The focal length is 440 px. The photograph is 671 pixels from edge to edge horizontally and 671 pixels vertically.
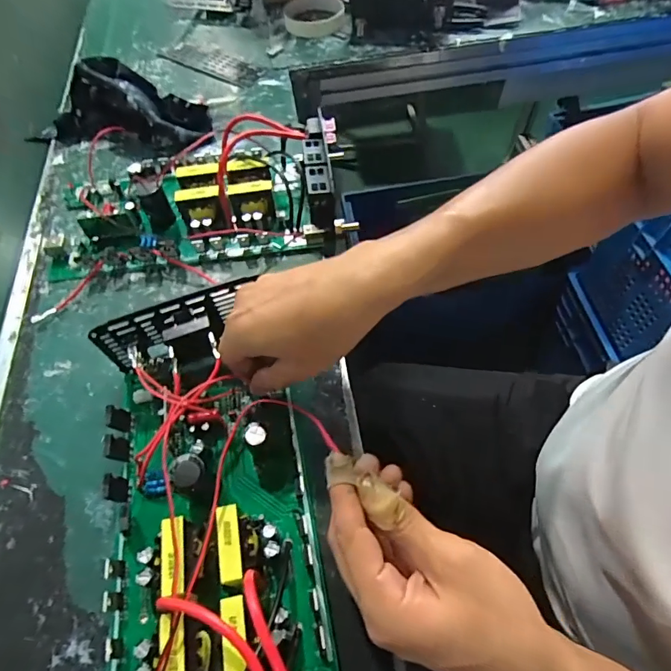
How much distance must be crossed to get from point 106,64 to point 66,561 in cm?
48.8

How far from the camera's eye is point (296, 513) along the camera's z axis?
0.293 metres

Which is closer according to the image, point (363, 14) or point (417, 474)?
point (417, 474)

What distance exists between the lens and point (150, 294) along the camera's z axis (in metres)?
0.394

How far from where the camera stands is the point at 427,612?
0.673 feet

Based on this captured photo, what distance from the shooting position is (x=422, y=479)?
470 millimetres

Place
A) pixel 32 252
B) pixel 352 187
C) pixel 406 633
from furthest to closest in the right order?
pixel 352 187 > pixel 32 252 > pixel 406 633

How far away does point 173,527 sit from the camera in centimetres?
25.9

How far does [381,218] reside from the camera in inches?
42.58

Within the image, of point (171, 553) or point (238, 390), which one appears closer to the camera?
point (171, 553)

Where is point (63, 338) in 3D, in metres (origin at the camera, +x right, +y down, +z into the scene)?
(-0.231, 0.002, 0.373)

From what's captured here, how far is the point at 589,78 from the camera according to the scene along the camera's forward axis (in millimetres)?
795

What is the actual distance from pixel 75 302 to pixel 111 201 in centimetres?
12.4

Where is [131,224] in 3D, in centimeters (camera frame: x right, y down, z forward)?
(-19.2, -10.4, 41.2)

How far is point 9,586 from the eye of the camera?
279mm

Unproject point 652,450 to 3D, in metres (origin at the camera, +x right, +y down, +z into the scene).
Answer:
(0.186, 0.068, 0.258)

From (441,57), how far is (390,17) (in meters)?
0.087

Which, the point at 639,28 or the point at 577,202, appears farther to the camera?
the point at 639,28

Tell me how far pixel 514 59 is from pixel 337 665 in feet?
2.366

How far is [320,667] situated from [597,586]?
0.211 meters

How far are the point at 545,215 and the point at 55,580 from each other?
15.46 inches

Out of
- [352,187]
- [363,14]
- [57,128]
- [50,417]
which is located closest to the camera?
[50,417]

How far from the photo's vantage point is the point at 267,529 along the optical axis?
0.892 feet
